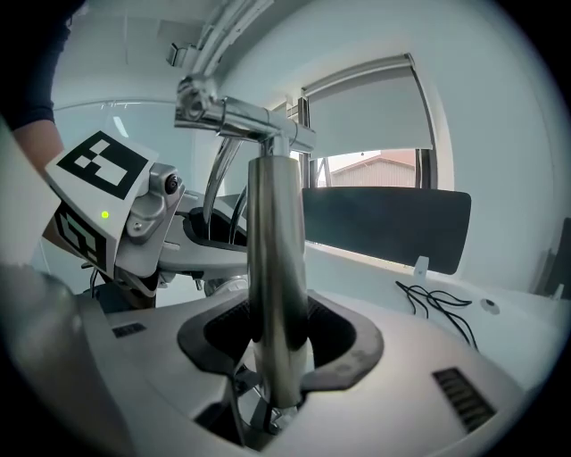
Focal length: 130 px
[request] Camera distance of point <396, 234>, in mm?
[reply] ~346 millimeters
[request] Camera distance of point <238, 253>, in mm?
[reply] ~117 millimeters
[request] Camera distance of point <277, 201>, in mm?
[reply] ~69 millimeters
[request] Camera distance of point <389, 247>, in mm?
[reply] ~366 millimeters
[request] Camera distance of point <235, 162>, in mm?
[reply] ~1436 millimeters
